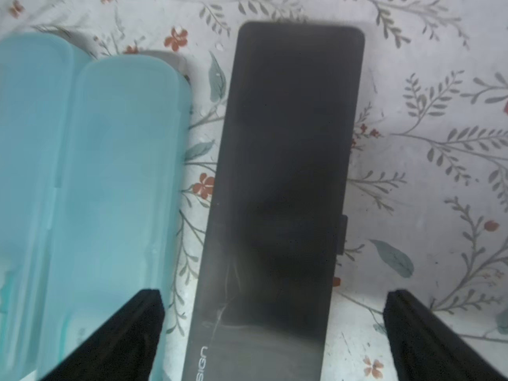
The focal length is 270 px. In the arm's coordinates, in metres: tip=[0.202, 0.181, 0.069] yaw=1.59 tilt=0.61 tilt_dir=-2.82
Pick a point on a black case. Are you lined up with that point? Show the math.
Black case: at (274, 236)
Where the gripper would land if it went straight down: (290, 273)
Gap right in the picture ~ -0.009 m
Gap up in the picture ~ 0.016 m
Picture right, in the arm's axes = (cos(yaw), sin(yaw)) = (cos(1.59), sin(1.59)) = (-0.019, 1.000)
Picture up, in the arm's axes = (-sin(yaw), cos(yaw)) = (-1.000, -0.019)
Move = gap right * picture right + gap up * picture up = -0.009 * (-0.019, 1.000) + 0.016 * (-1.000, -0.019) = (-0.016, -0.009) m
Goal = tip + move = (0.202, 0.181) + (-0.016, -0.009) = (0.186, 0.172) m
Distance to move = sqrt((-0.016)**2 + (-0.009)**2) = 0.018 m
Lined up (within 0.02 m)? 0.018 < 0.02, so yes
